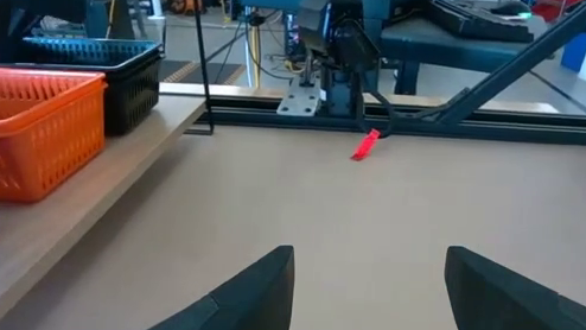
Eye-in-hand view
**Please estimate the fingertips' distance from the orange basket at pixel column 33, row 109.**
The orange basket at pixel column 33, row 109 is 26 centimetres away.

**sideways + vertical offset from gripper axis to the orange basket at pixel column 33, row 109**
Shift 21 centimetres left and 2 centimetres up.

